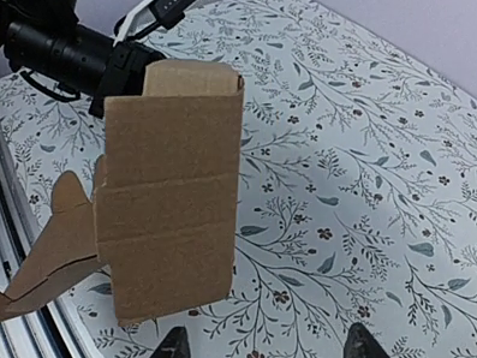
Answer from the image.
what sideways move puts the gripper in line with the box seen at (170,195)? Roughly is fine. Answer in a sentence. The side offset from the fingertips to the box seen at (170,195) works out to 5 centimeters left.
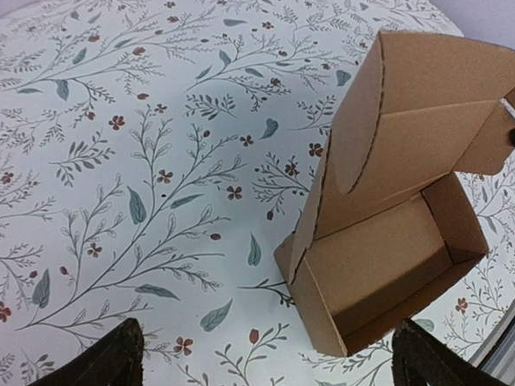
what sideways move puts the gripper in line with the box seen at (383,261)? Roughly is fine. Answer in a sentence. The side offset from the fingertips to the box seen at (383,261) works out to 11 centimeters right.
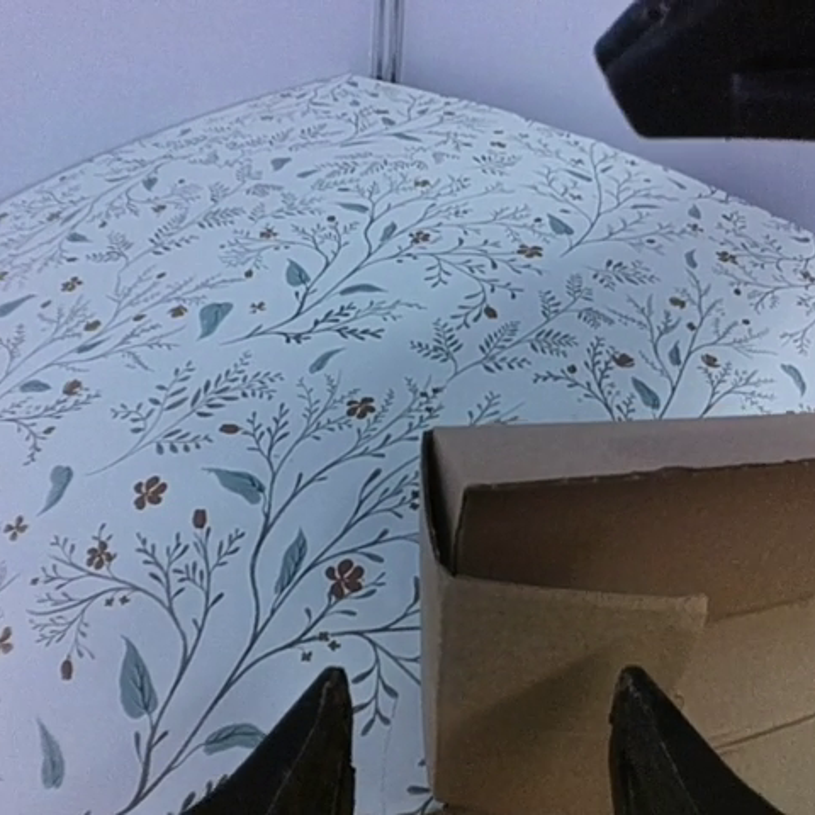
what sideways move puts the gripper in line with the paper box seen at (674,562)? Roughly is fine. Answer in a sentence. The side offset from the fingertips to the paper box seen at (674,562) works out to 6 centimeters right.
